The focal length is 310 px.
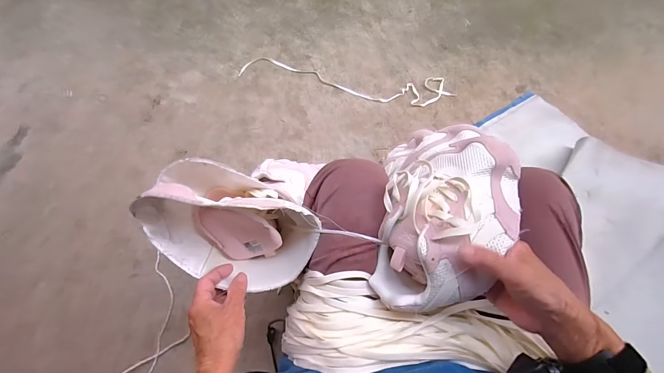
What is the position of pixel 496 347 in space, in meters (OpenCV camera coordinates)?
(0.182, 0.179, 0.343)

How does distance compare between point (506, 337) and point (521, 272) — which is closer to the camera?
point (521, 272)

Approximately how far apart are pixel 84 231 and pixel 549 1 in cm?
176.7

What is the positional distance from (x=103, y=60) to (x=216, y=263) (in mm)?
1118

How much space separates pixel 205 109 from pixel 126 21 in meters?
0.568

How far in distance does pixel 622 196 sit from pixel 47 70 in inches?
73.39

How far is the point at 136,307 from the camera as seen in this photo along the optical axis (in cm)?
80.5

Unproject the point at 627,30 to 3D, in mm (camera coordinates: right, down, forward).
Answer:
(1016, -536, 1061)

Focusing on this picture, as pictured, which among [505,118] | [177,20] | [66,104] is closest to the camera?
[505,118]

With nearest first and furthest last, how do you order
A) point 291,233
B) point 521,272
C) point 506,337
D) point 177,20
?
point 521,272, point 506,337, point 291,233, point 177,20

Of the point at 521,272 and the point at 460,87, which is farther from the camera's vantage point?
the point at 460,87

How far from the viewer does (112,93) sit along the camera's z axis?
3.443 feet

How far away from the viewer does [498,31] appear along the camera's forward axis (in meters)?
1.069

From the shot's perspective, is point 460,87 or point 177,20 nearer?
point 460,87

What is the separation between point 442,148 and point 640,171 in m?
0.782

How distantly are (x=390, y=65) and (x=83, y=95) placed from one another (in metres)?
1.056

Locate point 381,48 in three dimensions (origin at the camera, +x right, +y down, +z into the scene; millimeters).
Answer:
(174, -483, 1078)

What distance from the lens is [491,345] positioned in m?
0.345

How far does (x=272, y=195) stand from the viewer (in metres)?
0.410

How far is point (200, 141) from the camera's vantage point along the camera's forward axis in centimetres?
94.8

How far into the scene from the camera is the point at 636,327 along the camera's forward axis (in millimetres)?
728

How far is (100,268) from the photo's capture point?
34.07 inches

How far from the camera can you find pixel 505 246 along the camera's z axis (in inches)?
12.64
